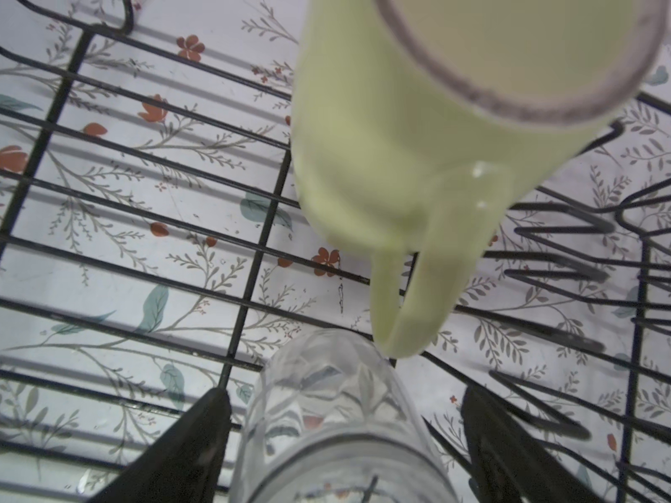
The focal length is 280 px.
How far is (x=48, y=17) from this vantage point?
0.162 meters

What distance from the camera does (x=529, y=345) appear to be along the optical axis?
0.586 ft

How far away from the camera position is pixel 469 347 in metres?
0.174

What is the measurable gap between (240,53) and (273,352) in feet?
0.552

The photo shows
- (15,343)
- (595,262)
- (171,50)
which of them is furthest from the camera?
(595,262)

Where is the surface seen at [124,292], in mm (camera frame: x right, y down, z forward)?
(-113, 20, 156)

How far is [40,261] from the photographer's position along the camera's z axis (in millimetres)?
152

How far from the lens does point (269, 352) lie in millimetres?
161

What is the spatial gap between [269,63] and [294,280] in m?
0.127

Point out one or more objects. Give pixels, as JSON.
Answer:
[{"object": "small clear glass", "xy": [340, 418]}]

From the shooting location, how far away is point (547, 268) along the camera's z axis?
0.604 feet

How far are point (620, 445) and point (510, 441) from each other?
0.191 metres

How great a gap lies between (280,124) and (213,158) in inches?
1.74

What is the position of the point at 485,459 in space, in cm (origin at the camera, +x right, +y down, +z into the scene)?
(4.8, 6.2, 8.9)

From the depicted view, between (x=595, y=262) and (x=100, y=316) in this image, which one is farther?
(x=595, y=262)

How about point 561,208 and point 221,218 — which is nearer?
point 221,218

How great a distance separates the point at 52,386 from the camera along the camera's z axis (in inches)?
5.85

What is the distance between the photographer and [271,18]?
0.583ft
